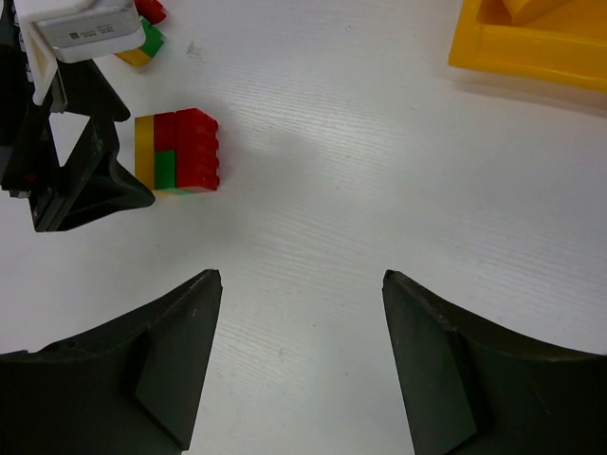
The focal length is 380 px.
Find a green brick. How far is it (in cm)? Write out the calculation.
Location: (165, 160)
Edge pixels: (165, 152), (165, 190)
Size in pixels = 190 - 152 = 38 px
Real size ~ 3.1 cm
Distance = focal length * real size / size in pixels = 380 * 3.1 / 38 = 31.0 cm
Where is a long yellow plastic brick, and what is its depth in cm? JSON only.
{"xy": [144, 123], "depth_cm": 31.0}
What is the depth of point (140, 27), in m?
0.175
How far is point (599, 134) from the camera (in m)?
0.245
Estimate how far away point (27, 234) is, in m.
0.378
